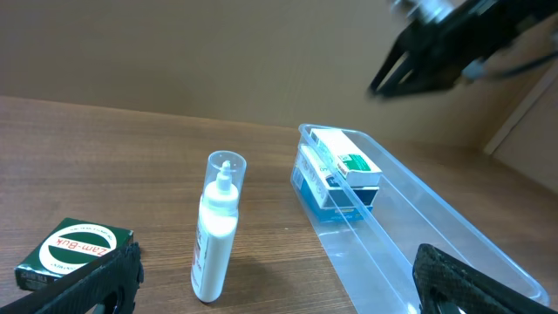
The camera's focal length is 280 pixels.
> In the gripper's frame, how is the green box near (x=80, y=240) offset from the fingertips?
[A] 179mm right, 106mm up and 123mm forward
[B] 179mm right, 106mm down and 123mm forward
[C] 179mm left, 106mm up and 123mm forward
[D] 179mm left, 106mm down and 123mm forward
D
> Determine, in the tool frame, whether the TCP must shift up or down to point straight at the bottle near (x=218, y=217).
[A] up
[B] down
B
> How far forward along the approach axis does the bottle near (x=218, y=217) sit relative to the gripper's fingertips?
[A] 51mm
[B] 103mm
B
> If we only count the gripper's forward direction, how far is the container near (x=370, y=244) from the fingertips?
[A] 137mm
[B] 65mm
A
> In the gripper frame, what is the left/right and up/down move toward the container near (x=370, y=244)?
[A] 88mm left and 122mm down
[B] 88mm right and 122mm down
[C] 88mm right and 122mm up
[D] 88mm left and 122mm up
B
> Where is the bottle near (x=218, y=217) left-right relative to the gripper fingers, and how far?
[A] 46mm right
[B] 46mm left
B
